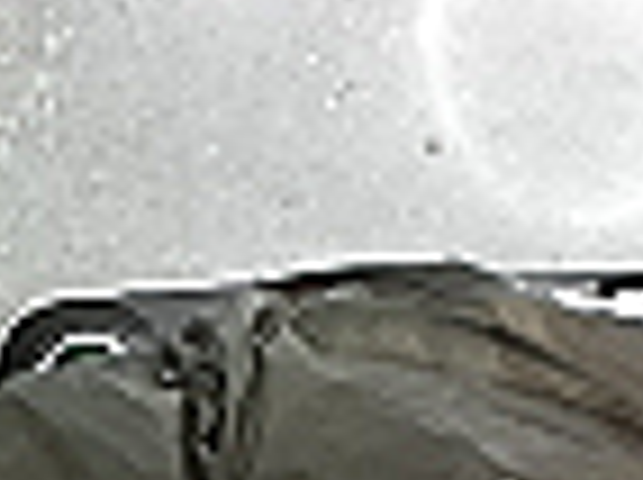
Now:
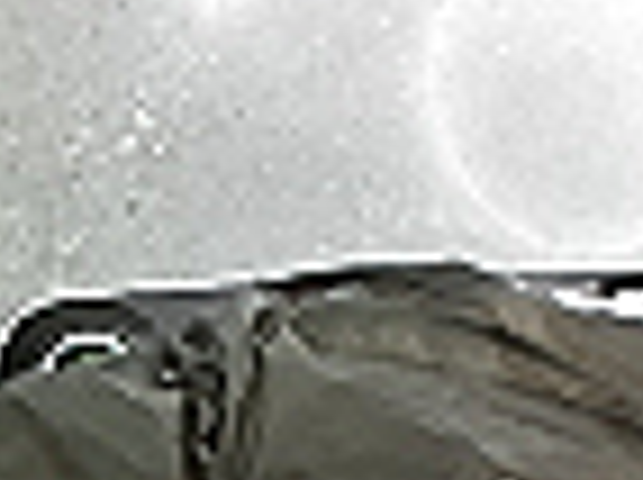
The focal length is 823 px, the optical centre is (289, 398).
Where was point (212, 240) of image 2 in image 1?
[211, 238]
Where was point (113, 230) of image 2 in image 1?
[108, 228]
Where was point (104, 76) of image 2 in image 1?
[98, 73]
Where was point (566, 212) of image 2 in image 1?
[563, 210]
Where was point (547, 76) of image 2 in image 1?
[545, 73]
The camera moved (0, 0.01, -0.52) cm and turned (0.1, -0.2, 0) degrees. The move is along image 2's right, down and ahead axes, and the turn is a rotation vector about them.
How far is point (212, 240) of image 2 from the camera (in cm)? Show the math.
In image 1: (211, 238)
Lens distortion: small
Without the rotation = (211, 238) rotated by (-0.1, 0.2, 0) degrees = (214, 240)
Shift in x = 214 - 212 = 2 px, too small to triangulate
Depth ≈ 82.4 cm
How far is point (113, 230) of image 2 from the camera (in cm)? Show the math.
In image 1: (108, 228)
Lens distortion: small
Without the rotation = (108, 228) rotated by (-0.1, 0.2, 0) degrees = (111, 230)
Shift in x = 111 - 113 = -2 px, too small to triangulate
Depth ≈ 77.0 cm
